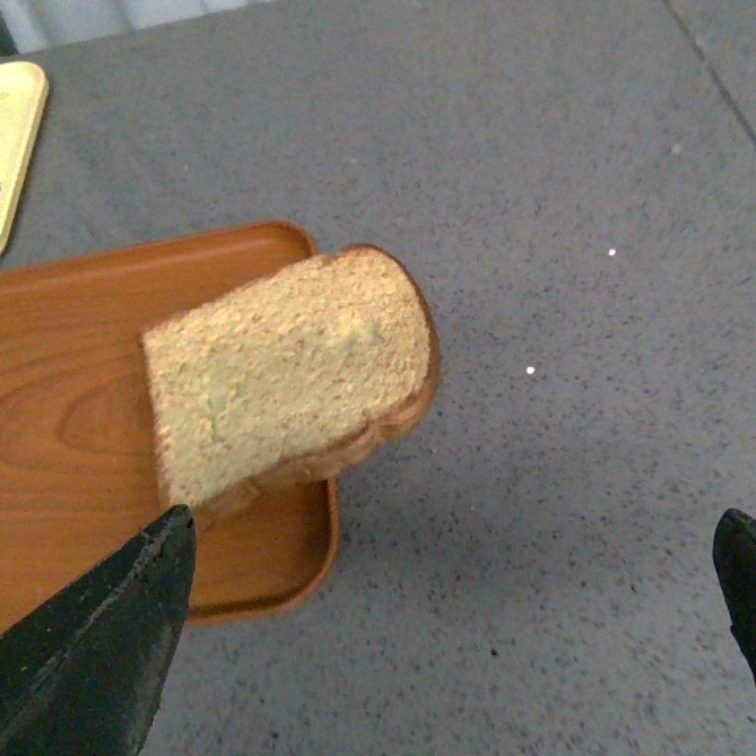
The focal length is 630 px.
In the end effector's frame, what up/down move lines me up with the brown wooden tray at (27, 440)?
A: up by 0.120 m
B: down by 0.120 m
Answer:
B: down by 0.120 m
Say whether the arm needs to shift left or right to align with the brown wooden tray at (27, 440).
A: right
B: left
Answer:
B: left
